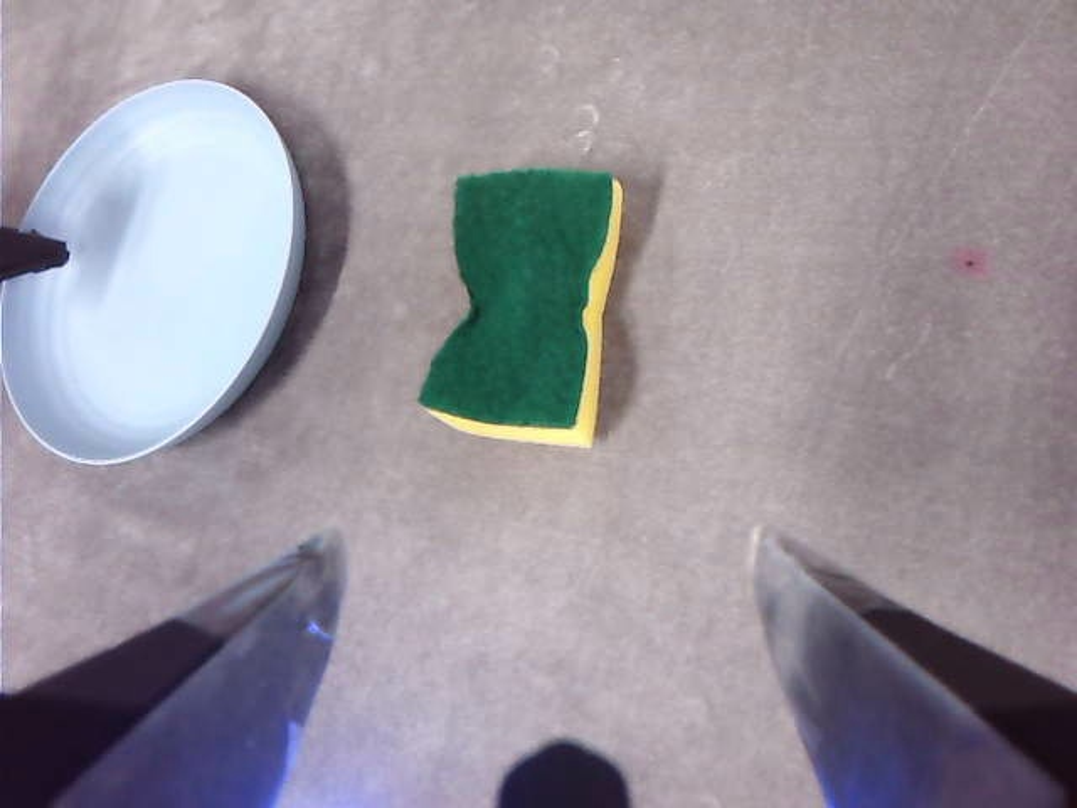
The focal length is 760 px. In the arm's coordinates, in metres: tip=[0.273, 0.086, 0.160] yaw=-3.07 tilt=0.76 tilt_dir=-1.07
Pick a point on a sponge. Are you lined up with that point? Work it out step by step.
Sponge: at (514, 377)
Spot straight below the gripper: (705, 596)
Gap right in the image: about -0.060 m
Gap up in the image: about 0.077 m
Image right, in the arm's axes = (cos(yaw), sin(yaw)) = (cos(-3.07), sin(-3.07)) = (-0.997, -0.072)
Image up, in the arm's axes = (-sin(yaw), cos(yaw)) = (0.072, -0.997)
Move = gap right * image right + gap up * image up = -0.060 * (-0.997, -0.072) + 0.077 * (0.072, -0.997) = (0.065, -0.072) m
Goal = tip + move = (0.273, 0.086) + (0.065, -0.072) = (0.338, 0.014) m
Length of the move = sqrt(0.065^2 + (-0.072)^2) = 0.097 m
Lined up (within 0.02 m)? 0.097 >= 0.02, so no
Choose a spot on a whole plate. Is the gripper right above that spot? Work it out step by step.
Whole plate: at (174, 202)
Spot straight below the gripper: (705, 596)
Gap right in the image: about -0.268 m
Gap up in the image: about 0.207 m
Image right, in the arm's axes = (cos(yaw), sin(yaw)) = (cos(-3.07), sin(-3.07)) = (-0.997, -0.072)
Image up, in the arm's axes = (-sin(yaw), cos(yaw)) = (0.072, -0.997)
Move = gap right * image right + gap up * image up = -0.268 * (-0.997, -0.072) + 0.207 * (0.072, -0.997) = (0.282, -0.187) m
Goal = tip + move = (0.273, 0.086) + (0.282, -0.187) = (0.555, -0.101) m
Length of the move = sqrt(0.282^2 + (-0.187)^2) = 0.338 m
Lined up (within 0.02 m)? 0.338 >= 0.02, so no
